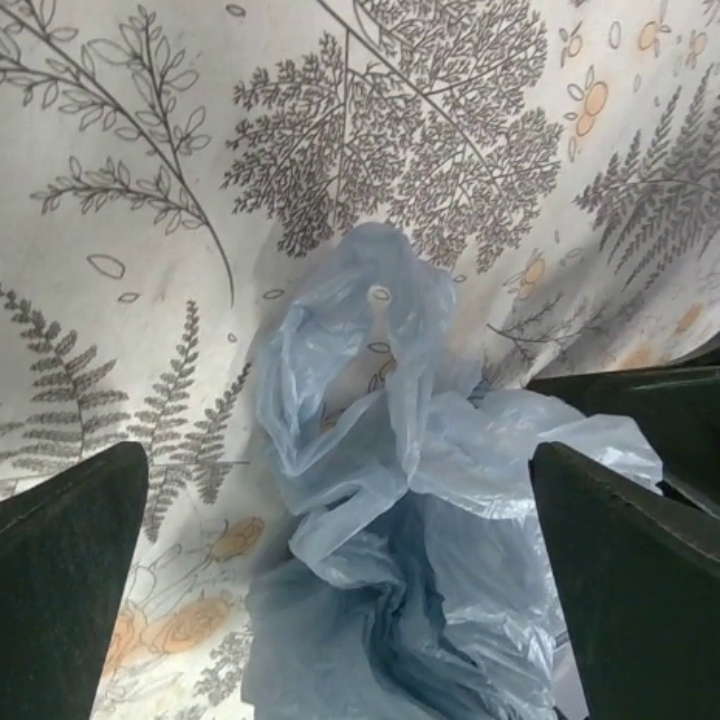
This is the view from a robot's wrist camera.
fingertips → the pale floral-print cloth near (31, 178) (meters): 0.081
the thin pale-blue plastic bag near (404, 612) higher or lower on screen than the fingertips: lower
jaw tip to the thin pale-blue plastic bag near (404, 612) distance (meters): 0.075
